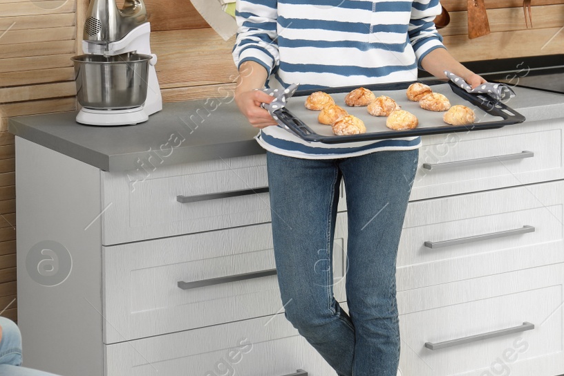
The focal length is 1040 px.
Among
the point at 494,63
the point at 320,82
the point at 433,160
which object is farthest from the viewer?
the point at 494,63

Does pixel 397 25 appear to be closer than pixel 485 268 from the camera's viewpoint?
Yes

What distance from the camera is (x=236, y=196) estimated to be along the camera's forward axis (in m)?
2.32

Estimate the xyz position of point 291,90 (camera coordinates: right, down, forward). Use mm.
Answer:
(18, -186, 1998)

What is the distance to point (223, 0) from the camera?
8.40ft

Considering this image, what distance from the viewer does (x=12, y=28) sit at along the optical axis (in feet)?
7.93

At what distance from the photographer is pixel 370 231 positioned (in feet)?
7.12

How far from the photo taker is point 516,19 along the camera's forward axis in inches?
127

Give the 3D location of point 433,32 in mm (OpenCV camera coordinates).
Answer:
(330, -342, 2300)

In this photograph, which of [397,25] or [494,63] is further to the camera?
[494,63]

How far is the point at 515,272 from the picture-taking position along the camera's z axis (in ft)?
9.03

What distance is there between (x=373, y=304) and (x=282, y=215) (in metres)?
0.27

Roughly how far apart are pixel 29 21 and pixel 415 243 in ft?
3.54

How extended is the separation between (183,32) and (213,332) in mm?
819

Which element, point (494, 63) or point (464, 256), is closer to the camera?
point (464, 256)

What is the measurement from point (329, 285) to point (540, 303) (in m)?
0.86

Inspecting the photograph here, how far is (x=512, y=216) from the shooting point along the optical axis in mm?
2718

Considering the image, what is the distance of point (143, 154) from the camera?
2.13m

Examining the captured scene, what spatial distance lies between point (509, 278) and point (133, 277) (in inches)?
41.3

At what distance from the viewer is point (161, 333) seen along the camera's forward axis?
2253mm

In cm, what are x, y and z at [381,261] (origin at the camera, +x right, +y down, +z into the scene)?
(20, 15, 220)

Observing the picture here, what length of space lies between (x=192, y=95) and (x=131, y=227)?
26.2 inches

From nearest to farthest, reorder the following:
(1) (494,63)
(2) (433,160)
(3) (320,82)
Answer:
(3) (320,82) < (2) (433,160) < (1) (494,63)
